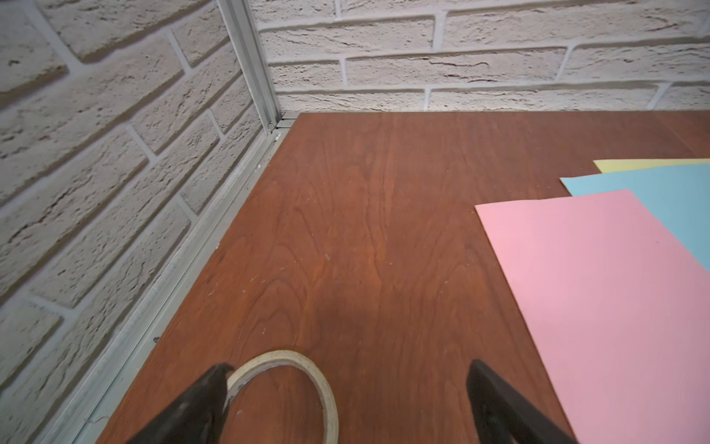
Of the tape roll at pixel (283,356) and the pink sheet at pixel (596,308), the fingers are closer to the tape roll.
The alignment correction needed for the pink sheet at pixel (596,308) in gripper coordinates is 19.2 cm to the right and 5.1 cm down.
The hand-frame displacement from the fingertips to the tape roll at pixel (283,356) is 5.2 cm to the left, 8.4 cm down and 7.1 cm forward.
